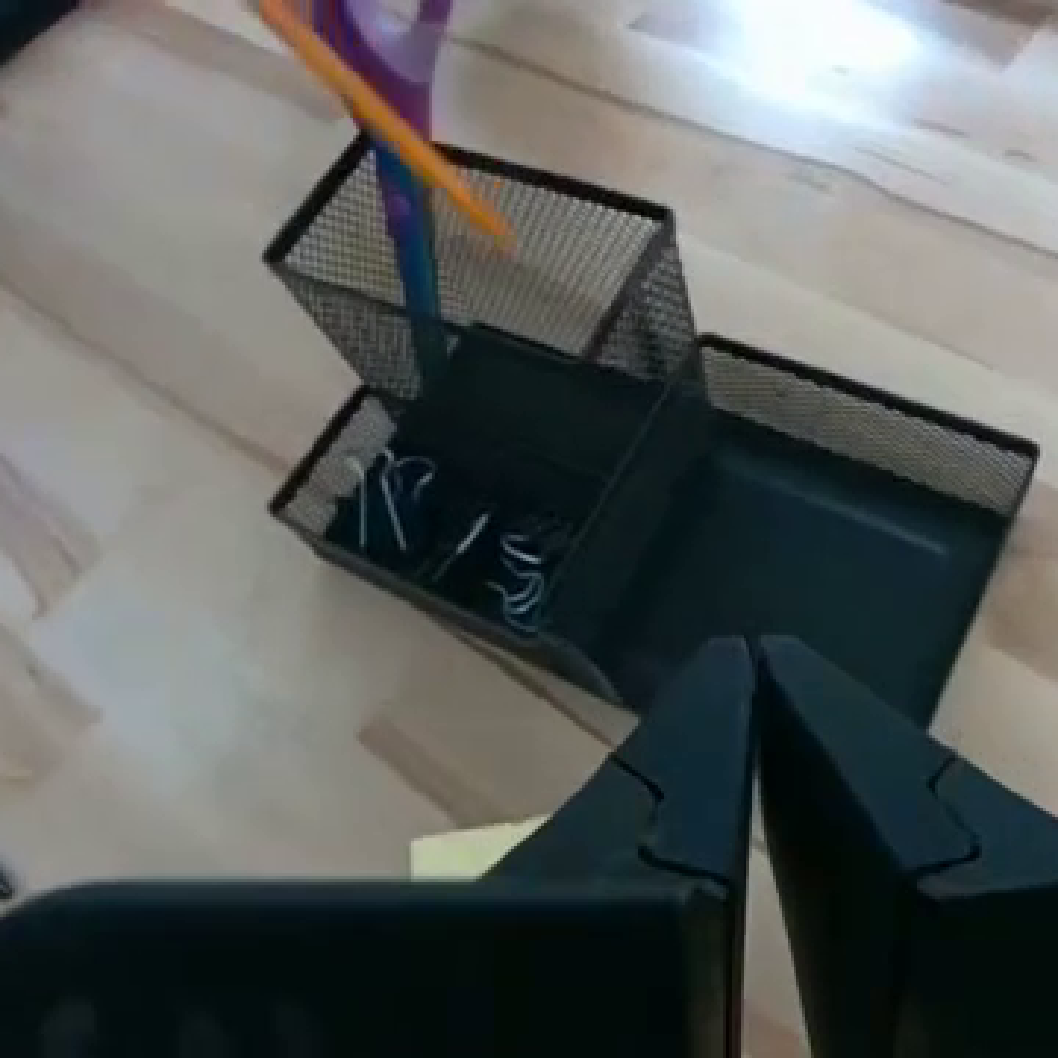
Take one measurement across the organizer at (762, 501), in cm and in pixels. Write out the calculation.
Real span ≈ 22.4 cm
Edges: (291, 292), (975, 613)
Apparent span = √((975 - 291)² + (613 - 292)²) = 756 px
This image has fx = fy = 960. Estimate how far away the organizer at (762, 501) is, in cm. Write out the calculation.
Distance = focal length × real span / apparent span = 960 × 22.4 / 756 = 28.4 cm
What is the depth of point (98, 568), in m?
0.341
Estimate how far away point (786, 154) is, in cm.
38.3
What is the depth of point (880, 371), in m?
0.332
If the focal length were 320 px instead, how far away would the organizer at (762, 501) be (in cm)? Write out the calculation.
Distance = focal length × real span / apparent span = 320 × 22.4 / 756 = 9.5 cm
